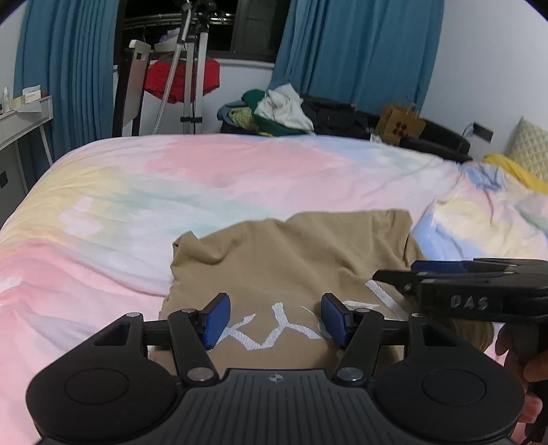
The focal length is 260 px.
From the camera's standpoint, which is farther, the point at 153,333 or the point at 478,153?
the point at 478,153

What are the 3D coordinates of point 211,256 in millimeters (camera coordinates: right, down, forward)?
(-48, 14, 186)

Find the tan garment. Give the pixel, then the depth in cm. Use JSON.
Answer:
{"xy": [291, 260], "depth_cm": 18.7}

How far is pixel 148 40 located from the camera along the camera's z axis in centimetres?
146.4

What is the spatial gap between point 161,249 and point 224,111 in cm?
132.6

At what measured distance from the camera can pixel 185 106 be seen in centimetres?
109.2

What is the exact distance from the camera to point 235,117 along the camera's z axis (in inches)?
50.99

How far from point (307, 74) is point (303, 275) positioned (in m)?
1.677

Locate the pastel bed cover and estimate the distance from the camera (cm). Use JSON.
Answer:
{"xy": [143, 192], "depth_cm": 31.2}

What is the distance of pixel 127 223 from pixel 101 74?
1588 mm

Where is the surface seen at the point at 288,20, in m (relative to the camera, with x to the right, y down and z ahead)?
(0.077, -1.360, 1.156)

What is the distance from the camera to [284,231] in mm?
209

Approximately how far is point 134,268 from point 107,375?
0.187 meters

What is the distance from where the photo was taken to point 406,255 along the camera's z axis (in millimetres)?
221

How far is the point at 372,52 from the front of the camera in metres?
1.367

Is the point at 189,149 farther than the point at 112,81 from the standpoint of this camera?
No

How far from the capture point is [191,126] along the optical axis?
1.060 metres

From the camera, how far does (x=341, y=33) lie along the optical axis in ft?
4.142
